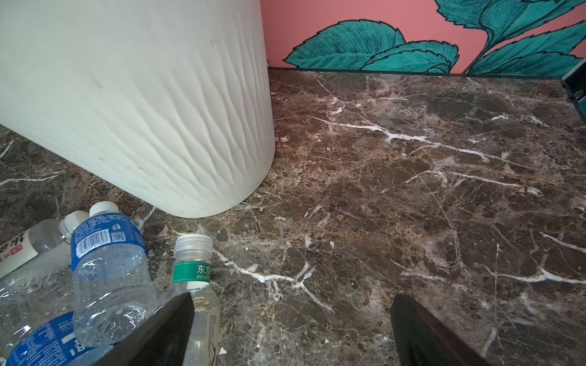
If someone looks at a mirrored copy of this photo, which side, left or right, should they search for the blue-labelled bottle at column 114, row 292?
right
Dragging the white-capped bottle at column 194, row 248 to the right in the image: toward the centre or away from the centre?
toward the centre
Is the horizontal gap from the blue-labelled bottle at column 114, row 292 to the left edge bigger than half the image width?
no
